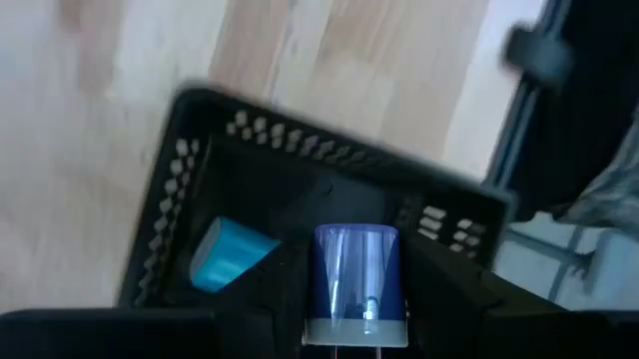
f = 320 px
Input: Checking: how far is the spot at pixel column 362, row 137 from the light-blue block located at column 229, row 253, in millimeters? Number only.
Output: 92
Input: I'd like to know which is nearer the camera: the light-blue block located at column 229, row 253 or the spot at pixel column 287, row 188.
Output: light-blue block located at column 229, row 253
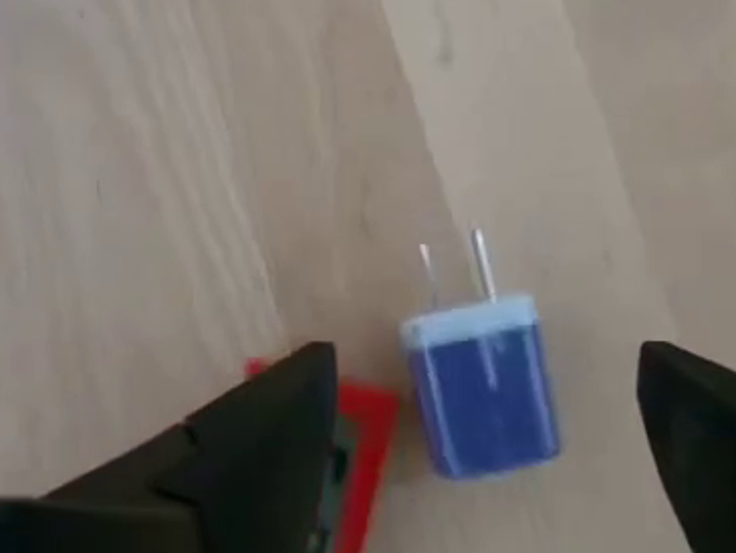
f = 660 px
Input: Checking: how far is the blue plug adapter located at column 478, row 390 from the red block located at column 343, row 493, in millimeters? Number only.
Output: 40
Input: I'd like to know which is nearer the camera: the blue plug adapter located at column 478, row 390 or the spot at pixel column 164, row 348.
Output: blue plug adapter located at column 478, row 390
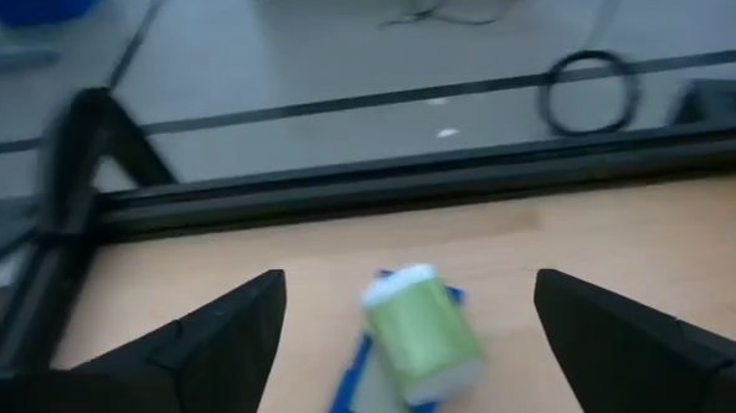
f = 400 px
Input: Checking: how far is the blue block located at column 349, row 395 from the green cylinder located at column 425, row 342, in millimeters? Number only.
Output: 43
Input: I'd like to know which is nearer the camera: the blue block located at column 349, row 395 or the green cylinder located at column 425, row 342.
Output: green cylinder
